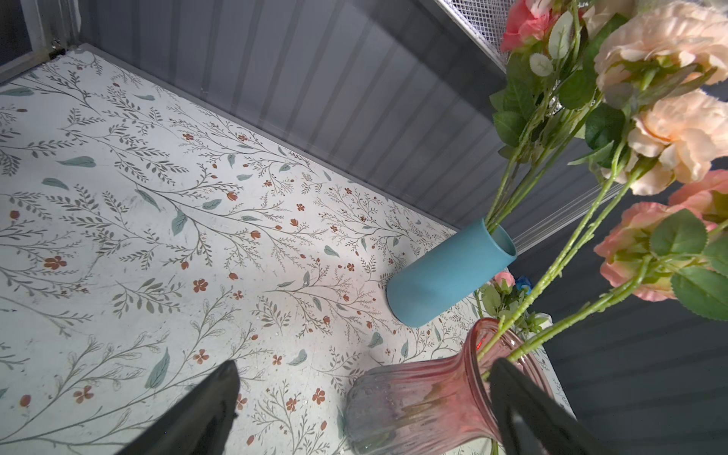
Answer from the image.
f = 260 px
> In this image, how far are the gripper's fingertips from the blue vase @ (458, 266)?
310 mm
> What is the lateral distance, with direction, from the gripper tips to the coral-pink bloom @ (537, 24)?
right by 203 mm
> fingertips to the coral-pink bloom @ (537, 24), forward component along the gripper's pointing direction only?
304 mm
> up or down, gripper frame, gripper line to the coral-pink bloom @ (537, 24), how far
up by 152 mm
> Could you tell me the side and height adjustment to line the gripper up with the pink vase @ (418, 408)?
right by 53 mm / down by 172 mm
> Robot self-check: advance 150 mm in gripper direction; still short of the pink vase @ (418, 408)? Return a boolean.
false
